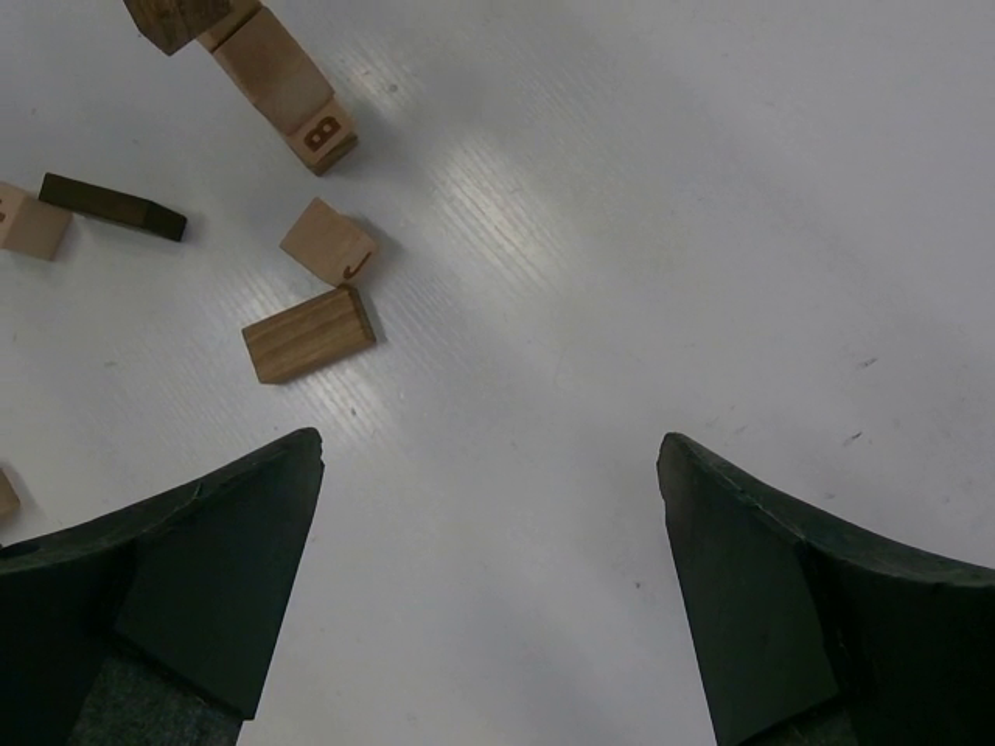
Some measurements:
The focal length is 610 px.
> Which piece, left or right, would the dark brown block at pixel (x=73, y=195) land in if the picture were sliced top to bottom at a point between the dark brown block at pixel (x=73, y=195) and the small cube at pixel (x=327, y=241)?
Left.
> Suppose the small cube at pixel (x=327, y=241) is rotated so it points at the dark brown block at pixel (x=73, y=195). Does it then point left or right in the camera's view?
Left.
